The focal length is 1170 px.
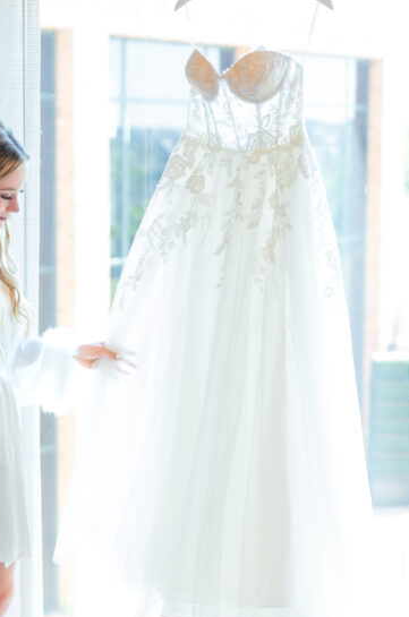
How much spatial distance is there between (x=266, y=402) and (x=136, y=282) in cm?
41

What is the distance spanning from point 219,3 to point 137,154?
44 centimetres

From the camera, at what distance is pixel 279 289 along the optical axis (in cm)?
232

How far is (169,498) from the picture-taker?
2.35 metres

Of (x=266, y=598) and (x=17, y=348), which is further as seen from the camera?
(x=17, y=348)

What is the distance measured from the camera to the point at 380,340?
2841mm

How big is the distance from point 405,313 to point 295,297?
58 cm

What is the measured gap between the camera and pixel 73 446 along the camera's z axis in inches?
128

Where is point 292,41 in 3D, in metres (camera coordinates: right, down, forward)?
(0.21, -0.64, 2.87)

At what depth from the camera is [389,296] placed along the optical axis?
2.83 m

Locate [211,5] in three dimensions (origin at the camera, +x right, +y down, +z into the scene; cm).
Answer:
(2, -75, 296)

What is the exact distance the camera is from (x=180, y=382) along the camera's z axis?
7.84 ft

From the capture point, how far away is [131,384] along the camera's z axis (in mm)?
2485

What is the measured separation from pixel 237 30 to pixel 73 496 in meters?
1.24

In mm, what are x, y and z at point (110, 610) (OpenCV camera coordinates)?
(-226, 729, 2761)

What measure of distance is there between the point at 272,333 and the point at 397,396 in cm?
61

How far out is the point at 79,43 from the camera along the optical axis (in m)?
3.17

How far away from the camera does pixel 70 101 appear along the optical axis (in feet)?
10.5

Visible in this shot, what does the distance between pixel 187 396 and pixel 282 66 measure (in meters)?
0.68
